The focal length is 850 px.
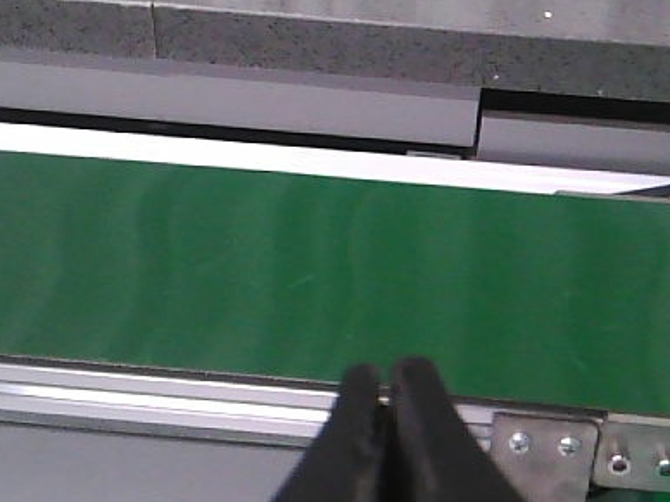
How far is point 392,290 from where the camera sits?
33.2cm

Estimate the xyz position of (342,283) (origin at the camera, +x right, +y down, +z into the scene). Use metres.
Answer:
(0.003, 0.013, 0.336)

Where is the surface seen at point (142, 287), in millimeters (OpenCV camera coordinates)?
(-73, 13, 331)

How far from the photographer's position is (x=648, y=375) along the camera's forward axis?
292 mm

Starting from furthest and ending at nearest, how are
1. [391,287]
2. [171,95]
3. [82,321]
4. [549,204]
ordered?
1. [171,95]
2. [549,204]
3. [391,287]
4. [82,321]

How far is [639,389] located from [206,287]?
16.2 centimetres

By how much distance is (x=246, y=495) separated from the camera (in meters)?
0.340

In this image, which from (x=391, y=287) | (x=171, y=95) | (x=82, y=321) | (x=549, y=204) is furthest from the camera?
(x=171, y=95)

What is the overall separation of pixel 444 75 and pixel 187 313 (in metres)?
0.300

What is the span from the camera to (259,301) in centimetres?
32.5

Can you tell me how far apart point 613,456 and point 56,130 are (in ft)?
1.537

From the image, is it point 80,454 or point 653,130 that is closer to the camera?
point 80,454

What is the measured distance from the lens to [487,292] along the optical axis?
332 millimetres

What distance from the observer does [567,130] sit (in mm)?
576

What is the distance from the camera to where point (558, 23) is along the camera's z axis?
0.557 meters

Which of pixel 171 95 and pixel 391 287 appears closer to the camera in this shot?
pixel 391 287

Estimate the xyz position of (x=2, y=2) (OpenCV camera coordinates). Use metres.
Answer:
(-0.217, -0.163, 0.564)

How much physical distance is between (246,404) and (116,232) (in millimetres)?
113

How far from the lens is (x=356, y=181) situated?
1.331 feet

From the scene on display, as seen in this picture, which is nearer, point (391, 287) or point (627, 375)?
point (627, 375)

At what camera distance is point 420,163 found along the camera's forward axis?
58.4cm

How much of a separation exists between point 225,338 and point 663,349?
157 mm

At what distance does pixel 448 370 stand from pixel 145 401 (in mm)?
103
